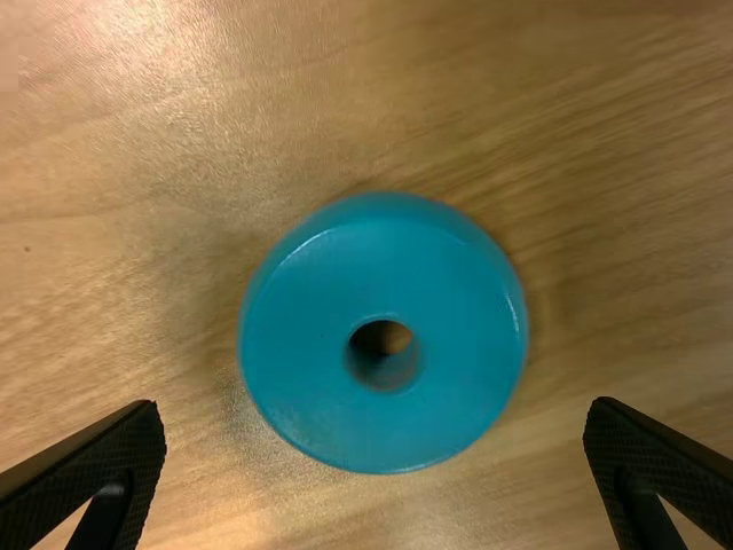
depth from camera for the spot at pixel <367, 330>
roughly 4.3 in

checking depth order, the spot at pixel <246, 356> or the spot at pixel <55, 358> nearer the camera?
the spot at pixel <246, 356>

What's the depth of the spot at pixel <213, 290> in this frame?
roughly 4.2 in

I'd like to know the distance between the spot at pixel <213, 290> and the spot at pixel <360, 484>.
roughly 2.6 in

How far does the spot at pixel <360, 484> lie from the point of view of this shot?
roughly 4.8 in

